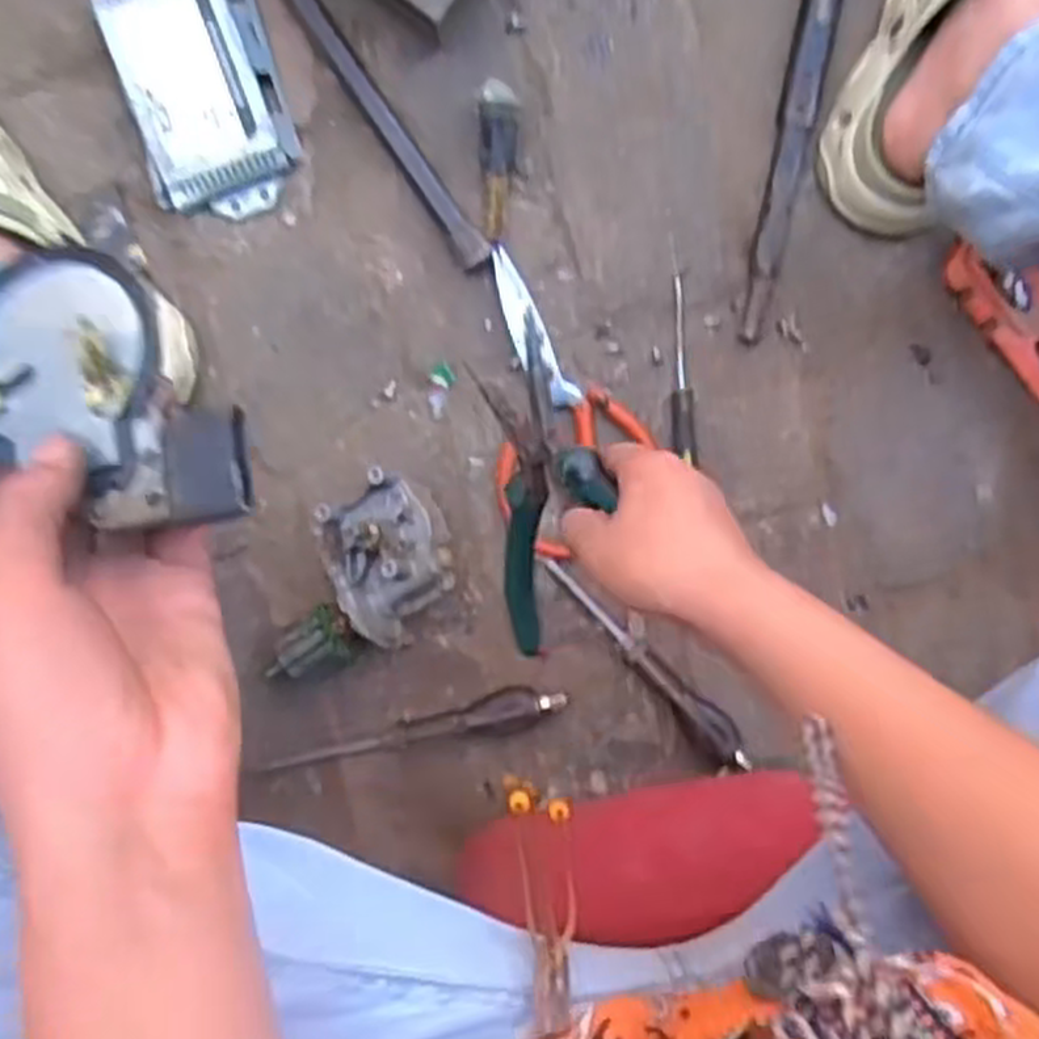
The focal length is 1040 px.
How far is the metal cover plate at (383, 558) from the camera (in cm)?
66.8
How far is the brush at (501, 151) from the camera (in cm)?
64.8
